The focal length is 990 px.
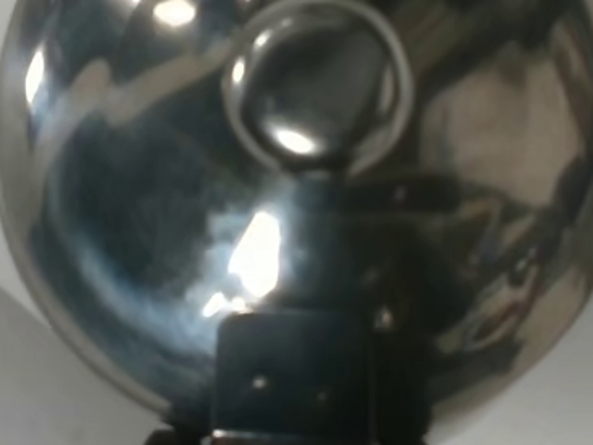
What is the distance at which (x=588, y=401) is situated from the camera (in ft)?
1.051

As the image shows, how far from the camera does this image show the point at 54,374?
436mm

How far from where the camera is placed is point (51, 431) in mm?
431

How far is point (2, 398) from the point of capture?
0.429 meters

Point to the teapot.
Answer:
(306, 127)
